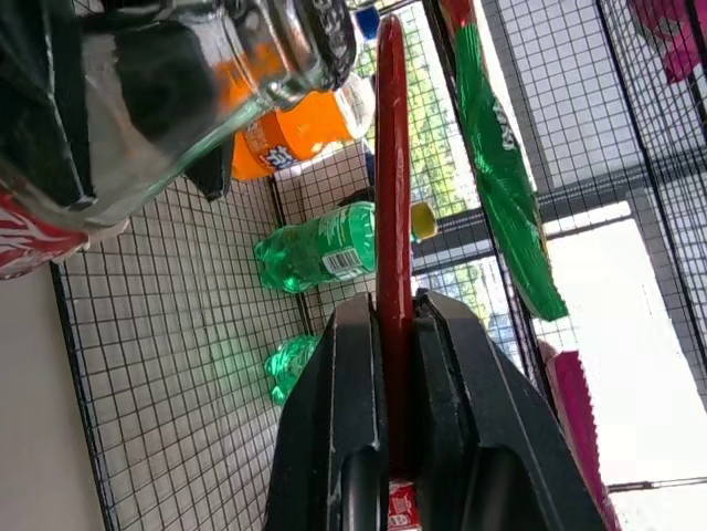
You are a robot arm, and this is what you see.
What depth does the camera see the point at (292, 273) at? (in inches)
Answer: The point at (292, 273) has a depth from the camera of 14.6 in.
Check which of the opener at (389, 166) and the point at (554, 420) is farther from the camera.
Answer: Ranking the opener at (389, 166) and the point at (554, 420) by depth, the farther comes out as the opener at (389, 166).
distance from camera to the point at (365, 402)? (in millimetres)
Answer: The point at (365, 402) lies at roughly 63 mm from the camera.
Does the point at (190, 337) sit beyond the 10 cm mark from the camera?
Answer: Yes
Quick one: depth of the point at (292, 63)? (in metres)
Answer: The point at (292, 63) sits 0.090 m from the camera.
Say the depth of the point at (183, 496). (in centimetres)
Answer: The depth of the point at (183, 496) is 24.1 cm.
